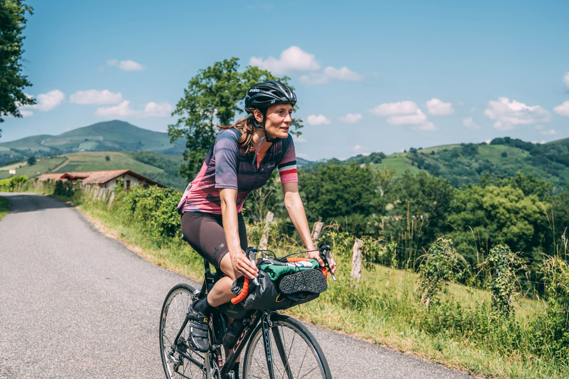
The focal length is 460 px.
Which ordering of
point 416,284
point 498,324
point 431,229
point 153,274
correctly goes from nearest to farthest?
1. point 498,324
2. point 416,284
3. point 153,274
4. point 431,229

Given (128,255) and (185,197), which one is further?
(128,255)

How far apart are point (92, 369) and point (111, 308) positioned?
220 centimetres

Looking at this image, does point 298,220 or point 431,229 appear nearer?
point 298,220

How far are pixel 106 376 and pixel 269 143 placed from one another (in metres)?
2.65

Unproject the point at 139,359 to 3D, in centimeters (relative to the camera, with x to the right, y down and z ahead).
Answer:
(-145, 169, 449)

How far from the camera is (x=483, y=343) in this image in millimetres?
5298

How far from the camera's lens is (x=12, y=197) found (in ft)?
123

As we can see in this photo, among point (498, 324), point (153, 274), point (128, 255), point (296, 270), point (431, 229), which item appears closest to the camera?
point (296, 270)

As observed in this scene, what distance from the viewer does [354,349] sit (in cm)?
501

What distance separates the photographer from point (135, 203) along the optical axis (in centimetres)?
1657

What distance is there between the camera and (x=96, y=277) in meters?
8.30

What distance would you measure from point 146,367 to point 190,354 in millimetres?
882

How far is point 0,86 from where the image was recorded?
2329 centimetres

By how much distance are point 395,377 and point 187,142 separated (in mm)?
41822

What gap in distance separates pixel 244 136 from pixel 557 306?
4.11 meters

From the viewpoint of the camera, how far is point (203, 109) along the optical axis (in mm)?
43927

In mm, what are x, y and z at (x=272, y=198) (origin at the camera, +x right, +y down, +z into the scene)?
(-1025, 744, 36303)

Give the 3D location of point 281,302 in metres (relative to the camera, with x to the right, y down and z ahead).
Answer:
(-0.02, 0.65, 2.66)

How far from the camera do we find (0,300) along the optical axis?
6453 millimetres

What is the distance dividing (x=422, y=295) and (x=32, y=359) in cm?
473

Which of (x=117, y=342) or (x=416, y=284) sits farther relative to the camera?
(x=416, y=284)

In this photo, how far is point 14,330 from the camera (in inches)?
205
